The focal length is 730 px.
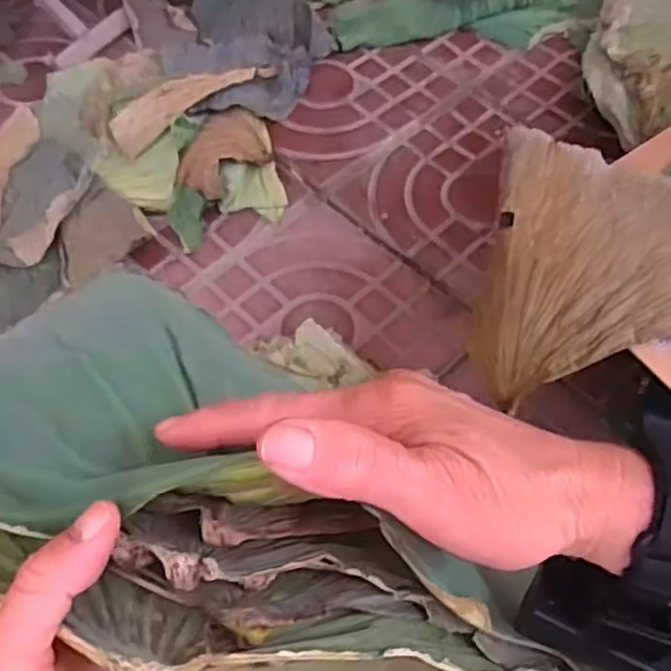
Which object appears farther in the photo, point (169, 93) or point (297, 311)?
point (169, 93)

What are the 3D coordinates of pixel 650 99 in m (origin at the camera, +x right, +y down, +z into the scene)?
(0.443, -0.331, 1.023)

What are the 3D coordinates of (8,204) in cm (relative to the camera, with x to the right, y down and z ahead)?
(-42.6, -16.9, 99.7)

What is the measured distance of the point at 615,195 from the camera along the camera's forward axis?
0.651 metres

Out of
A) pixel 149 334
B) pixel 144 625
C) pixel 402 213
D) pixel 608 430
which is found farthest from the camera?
pixel 402 213

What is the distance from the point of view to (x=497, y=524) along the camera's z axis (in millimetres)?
222

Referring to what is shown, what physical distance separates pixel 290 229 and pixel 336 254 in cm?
7.4

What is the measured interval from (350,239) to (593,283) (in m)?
0.442

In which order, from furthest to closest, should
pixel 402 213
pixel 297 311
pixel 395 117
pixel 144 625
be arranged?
pixel 395 117 > pixel 402 213 > pixel 297 311 > pixel 144 625

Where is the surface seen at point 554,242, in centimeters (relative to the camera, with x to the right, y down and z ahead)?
(19.6, -8.3, 64.7)

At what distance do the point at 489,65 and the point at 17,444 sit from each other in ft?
3.499

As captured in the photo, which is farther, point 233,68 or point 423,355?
point 233,68

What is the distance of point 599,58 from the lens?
1.110 metres

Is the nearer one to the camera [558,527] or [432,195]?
[558,527]

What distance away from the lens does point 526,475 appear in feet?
0.757

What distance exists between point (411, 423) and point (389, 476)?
30 mm

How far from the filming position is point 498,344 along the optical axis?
0.620 meters

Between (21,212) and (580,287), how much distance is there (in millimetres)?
722

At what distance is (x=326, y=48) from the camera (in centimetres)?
120.0

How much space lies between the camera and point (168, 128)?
1030mm

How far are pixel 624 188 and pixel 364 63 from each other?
0.657m

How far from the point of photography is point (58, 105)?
108.0cm

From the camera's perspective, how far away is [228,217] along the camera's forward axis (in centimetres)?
100.5
